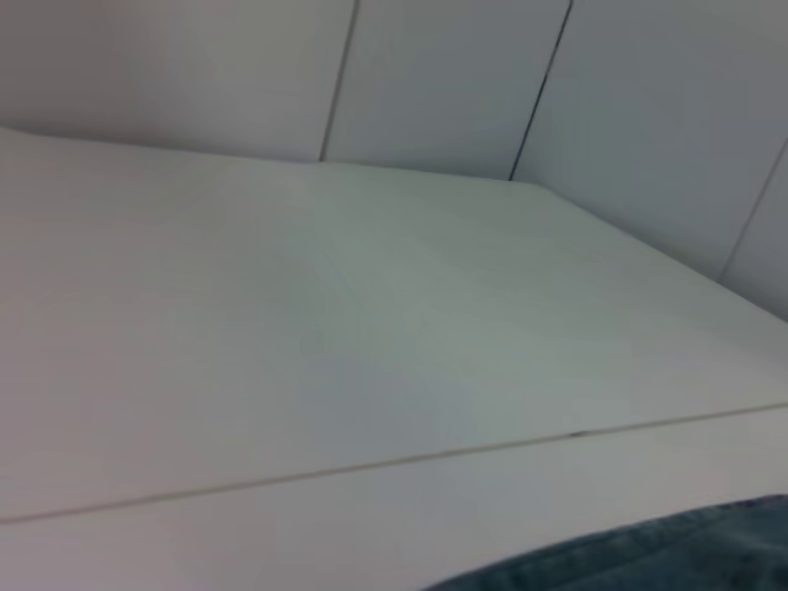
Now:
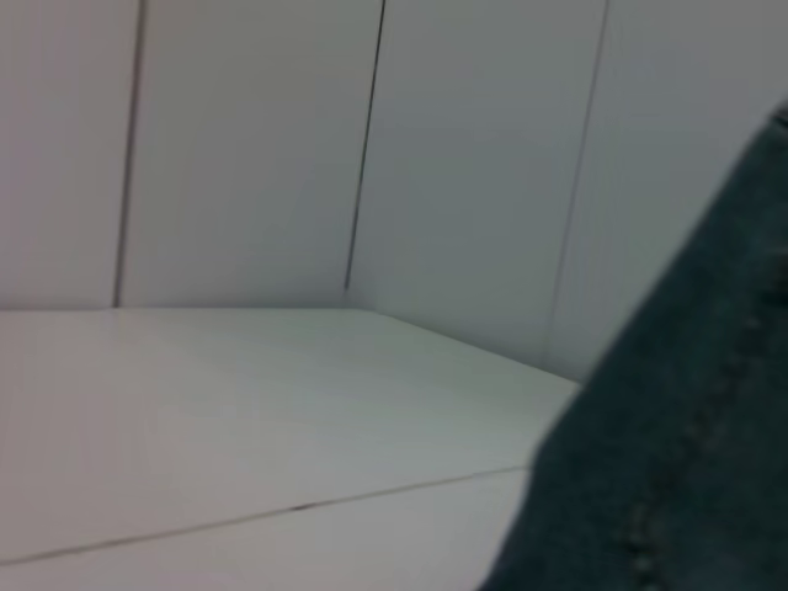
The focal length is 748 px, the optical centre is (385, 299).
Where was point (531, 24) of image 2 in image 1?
out of view
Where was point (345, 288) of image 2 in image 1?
[519, 161]
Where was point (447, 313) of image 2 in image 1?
[626, 209]
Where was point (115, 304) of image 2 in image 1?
[321, 158]
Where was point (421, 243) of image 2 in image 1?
[613, 131]
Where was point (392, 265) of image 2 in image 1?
[575, 147]
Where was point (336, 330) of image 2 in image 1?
[521, 213]
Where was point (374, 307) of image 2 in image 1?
[546, 185]
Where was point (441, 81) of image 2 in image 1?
out of view
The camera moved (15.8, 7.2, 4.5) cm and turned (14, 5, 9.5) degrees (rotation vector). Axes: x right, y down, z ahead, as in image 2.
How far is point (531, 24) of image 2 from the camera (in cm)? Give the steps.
Match in image 1: out of view, so can't triangulate
Depth ≈ 97.5 cm
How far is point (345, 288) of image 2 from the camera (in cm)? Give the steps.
Match in image 1: (519, 161)
Lens distortion: small
With the camera's turn undone = (519, 161) rotated by (-14, -5, -9.5) degrees = (442, 331)
Parallax in x = 442 - 345 = 97 px
Pixels from centre = 442 - 385 = 57 px
Depth = (focal length · move right - pixels from centre · move ahead) / parallax = (748 · 15.8 - 57 · 4.5) / 97 = (11818.4 - 256.5) / 97 = 11561.9 / 97 = 119.2 cm
